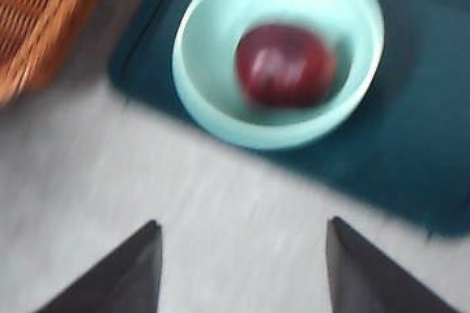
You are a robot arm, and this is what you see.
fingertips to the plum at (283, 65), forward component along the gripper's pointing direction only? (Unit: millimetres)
212 millimetres
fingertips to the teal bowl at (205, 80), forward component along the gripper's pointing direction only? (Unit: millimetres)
236 millimetres
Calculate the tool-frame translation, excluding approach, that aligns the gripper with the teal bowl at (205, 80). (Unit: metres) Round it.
0.02 metres left / 0.05 metres down
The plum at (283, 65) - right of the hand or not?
yes
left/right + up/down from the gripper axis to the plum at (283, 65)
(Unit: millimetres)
24 millimetres right / 31 millimetres down
